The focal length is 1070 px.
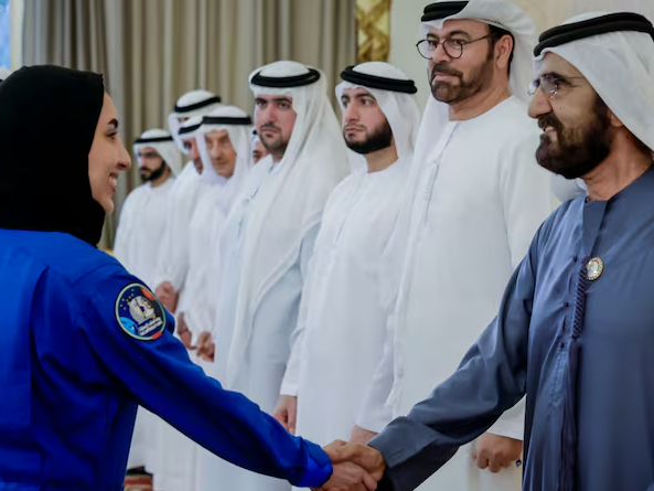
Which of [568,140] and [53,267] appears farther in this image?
[568,140]

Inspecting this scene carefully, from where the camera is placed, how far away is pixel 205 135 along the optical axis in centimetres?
668

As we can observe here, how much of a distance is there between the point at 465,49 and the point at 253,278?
1577 millimetres

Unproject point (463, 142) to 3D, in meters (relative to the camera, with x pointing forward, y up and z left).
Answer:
(3.16, 0.30, -0.41)

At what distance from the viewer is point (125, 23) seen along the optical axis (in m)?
9.50

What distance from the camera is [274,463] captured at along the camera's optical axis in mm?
2133

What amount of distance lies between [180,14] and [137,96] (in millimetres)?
851

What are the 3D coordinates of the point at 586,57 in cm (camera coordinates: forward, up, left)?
(227, 40, -55)

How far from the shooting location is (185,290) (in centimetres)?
637

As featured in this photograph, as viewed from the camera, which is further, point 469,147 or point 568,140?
point 469,147

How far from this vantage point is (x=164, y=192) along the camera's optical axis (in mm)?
7611

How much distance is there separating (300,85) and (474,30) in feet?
5.37

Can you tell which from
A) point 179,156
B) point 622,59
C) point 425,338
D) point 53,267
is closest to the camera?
point 53,267

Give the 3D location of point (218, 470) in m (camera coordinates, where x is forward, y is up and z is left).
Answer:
(4.56, -0.96, 0.46)

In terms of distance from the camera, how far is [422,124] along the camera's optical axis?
3387 millimetres

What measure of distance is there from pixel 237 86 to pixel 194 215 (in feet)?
10.9

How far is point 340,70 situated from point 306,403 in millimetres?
6073

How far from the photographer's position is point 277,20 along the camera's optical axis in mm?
9698

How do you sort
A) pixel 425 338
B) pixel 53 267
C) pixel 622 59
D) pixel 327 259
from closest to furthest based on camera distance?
pixel 53 267 < pixel 622 59 < pixel 425 338 < pixel 327 259

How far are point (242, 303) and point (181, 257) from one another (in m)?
2.33

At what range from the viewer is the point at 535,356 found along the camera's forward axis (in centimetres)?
229

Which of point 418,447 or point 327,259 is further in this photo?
point 327,259

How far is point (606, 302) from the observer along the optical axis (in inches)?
83.9
